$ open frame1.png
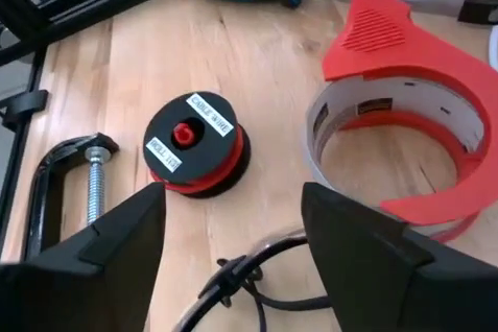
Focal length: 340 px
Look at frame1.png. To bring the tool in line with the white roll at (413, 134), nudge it right.
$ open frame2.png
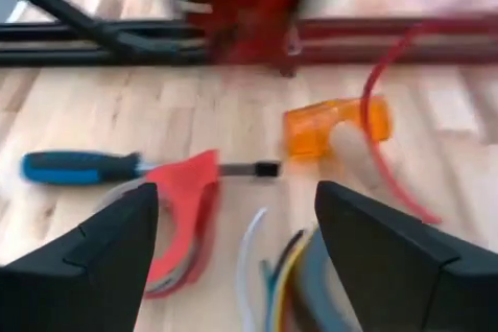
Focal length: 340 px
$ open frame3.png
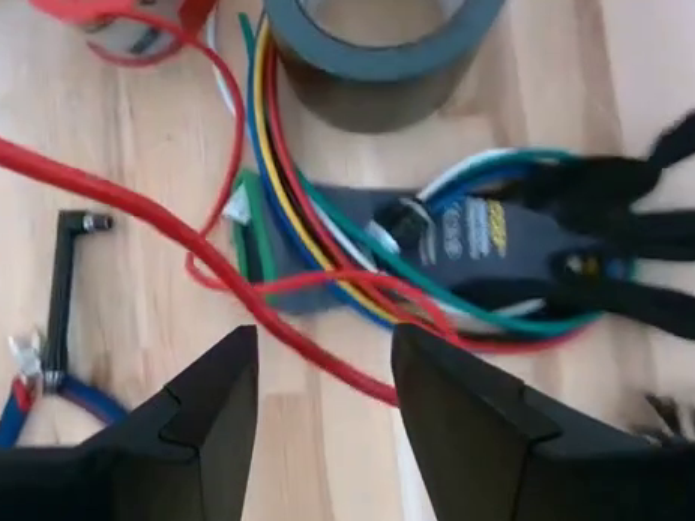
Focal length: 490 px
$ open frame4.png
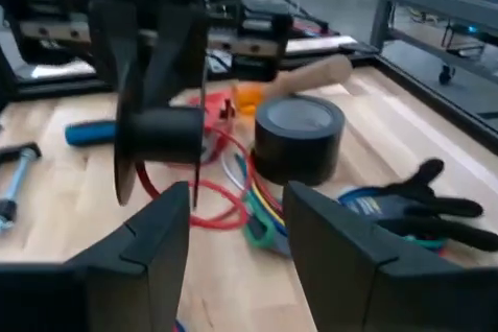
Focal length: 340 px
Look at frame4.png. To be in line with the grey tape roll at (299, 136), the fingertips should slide 9.3 centimeters right.
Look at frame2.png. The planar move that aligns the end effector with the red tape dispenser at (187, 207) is 2.4 centimeters left and 8.6 centimeters down.
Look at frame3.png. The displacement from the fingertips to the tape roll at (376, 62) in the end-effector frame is 2.9 centimeters right, 6.4 centimeters up and 11.8 centimeters forward.
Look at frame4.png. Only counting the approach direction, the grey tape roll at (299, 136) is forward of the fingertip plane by 25.4 centimeters.
